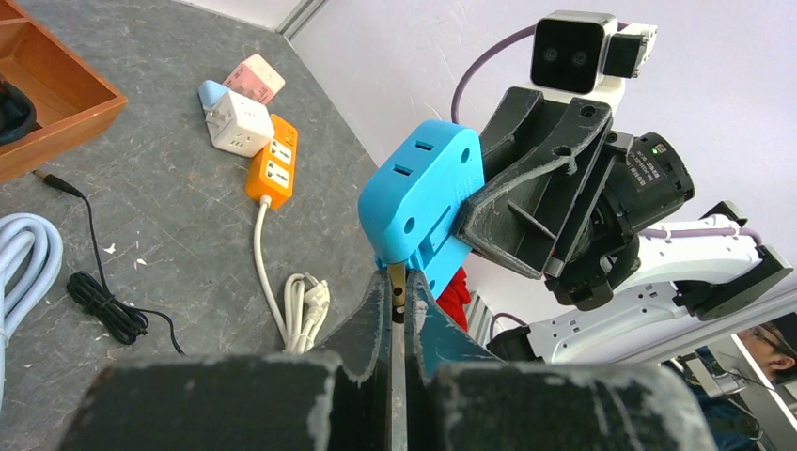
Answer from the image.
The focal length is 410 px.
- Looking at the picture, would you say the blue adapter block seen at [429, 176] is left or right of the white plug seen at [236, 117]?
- right
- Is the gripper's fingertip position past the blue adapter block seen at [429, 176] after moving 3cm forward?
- yes
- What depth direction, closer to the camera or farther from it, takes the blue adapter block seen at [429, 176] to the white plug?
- farther
